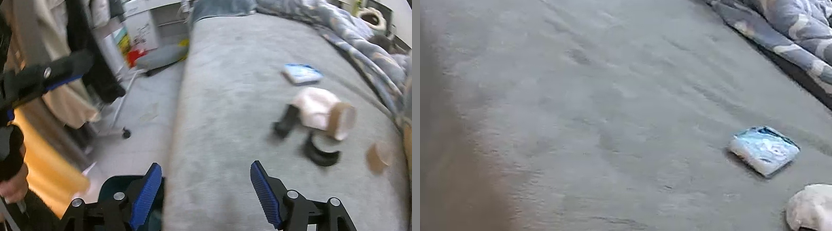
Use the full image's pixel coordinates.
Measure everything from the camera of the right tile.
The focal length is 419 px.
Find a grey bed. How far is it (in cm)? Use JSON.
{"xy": [619, 115], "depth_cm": 43.6}
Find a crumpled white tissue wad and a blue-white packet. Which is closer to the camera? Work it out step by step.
Crumpled white tissue wad: pixel (823, 215), depth ≈ 32.5 cm
Blue-white packet: pixel (764, 150), depth ≈ 42.4 cm
Depths: 32.5 < 42.4
Closer: crumpled white tissue wad
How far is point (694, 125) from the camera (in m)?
0.456
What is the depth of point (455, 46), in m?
0.517
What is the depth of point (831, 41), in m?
0.675
